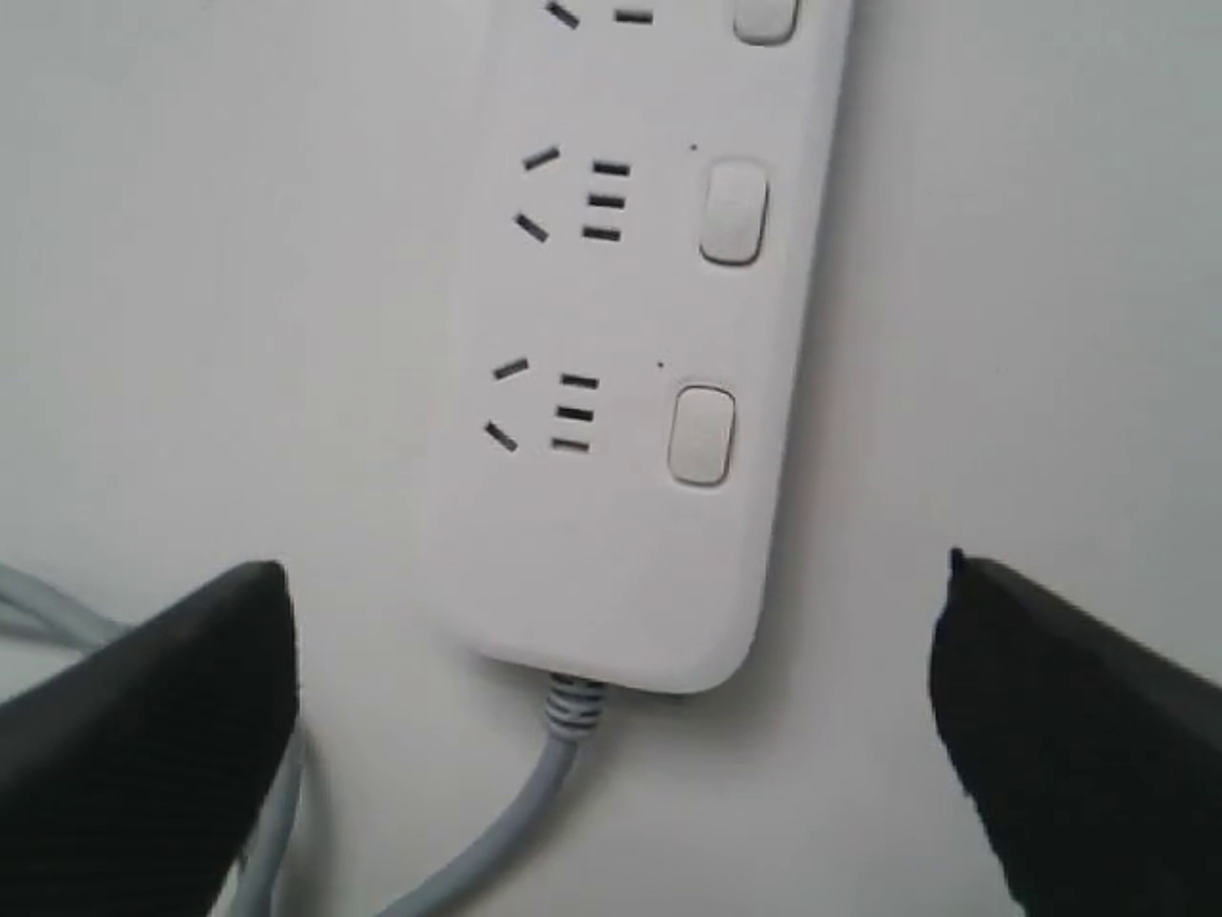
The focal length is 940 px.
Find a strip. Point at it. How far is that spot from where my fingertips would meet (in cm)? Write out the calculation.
Where the fingertips would meet: pixel (621, 666), depth ≈ 12.0 cm
Strip: pixel (631, 383), depth ≈ 17.9 cm
Forward = object depth - fingertip depth = 17.9 - 12.0 = 5.9 cm
Right of the fingertips ≈ 0.3 cm
Down from the fingertips ≈ -3.8 cm
Distance = sqrt(forward^2 + right^2 + down^2) = sqrt(5.9^2 + 0.3^2 + (-3.8)^2) = 7.0 cm
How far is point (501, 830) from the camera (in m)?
0.206
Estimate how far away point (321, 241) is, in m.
0.228
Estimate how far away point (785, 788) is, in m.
0.203
